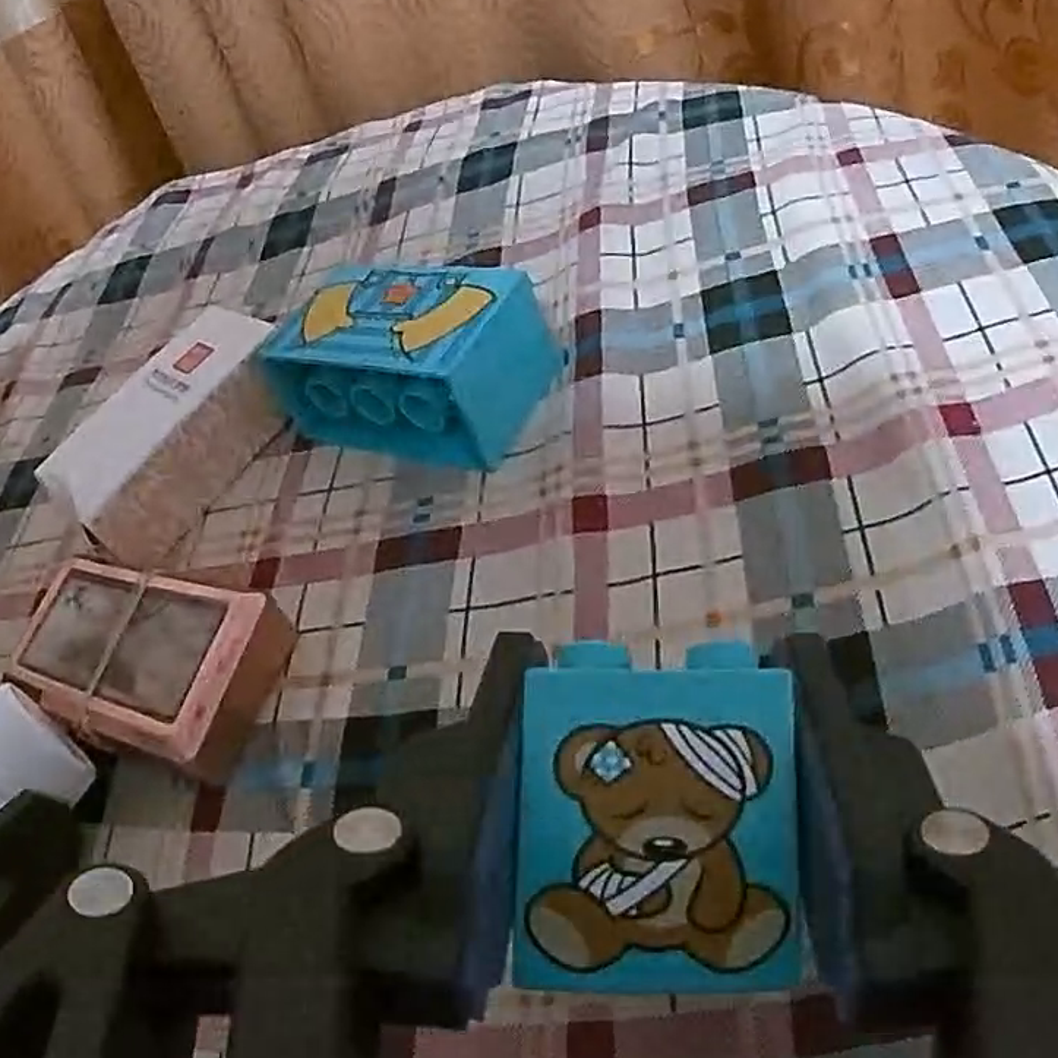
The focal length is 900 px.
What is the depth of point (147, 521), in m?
0.208
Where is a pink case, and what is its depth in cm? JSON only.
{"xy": [239, 676], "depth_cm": 16.7}
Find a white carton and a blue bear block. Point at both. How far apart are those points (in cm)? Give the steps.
White carton: pixel (157, 452), depth ≈ 20.8 cm
Blue bear block: pixel (401, 360), depth ≈ 19.6 cm
Gap in the image plane ≈ 7.5 cm
Depth gap = 20.8 − 19.6 = 1.2 cm
Straight-line distance = √(gap in the image plane² + depth gap²) = √(7.5² + 1.2²) = 7.6 cm
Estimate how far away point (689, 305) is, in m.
0.233
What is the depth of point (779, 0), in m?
0.395
